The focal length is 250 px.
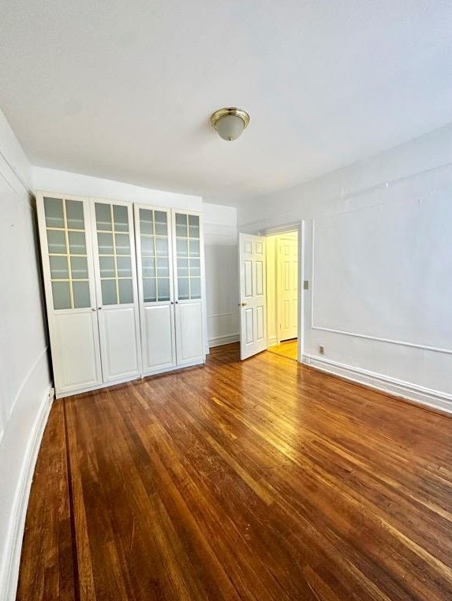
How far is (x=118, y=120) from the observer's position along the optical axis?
2056 millimetres

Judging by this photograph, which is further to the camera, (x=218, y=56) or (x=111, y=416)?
(x=111, y=416)

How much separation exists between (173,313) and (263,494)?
2.47m

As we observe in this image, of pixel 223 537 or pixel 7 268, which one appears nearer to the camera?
pixel 223 537

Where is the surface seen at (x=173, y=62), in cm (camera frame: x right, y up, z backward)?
(-31, 141, -152)

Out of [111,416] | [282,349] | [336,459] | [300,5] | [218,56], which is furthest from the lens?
[282,349]

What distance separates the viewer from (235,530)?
4.33ft

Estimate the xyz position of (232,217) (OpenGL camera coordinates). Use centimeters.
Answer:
(12, 158, -484)

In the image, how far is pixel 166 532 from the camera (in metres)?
1.32

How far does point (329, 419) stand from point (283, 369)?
129 centimetres

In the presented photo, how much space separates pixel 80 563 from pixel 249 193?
13.8 ft

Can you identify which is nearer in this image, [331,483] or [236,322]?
[331,483]

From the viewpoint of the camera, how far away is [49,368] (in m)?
2.88

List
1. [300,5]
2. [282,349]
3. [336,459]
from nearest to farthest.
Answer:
[300,5] < [336,459] < [282,349]

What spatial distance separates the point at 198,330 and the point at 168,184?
6.92 feet

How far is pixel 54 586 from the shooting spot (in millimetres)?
1103

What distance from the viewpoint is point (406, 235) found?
2564 mm

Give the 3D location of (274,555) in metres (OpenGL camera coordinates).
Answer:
(0.23, -1.22, -1.20)

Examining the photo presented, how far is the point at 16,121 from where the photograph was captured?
202cm

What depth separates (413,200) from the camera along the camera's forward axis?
8.19 feet

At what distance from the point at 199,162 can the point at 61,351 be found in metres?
2.61

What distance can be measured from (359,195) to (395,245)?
0.74 meters

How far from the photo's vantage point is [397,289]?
2.66 meters
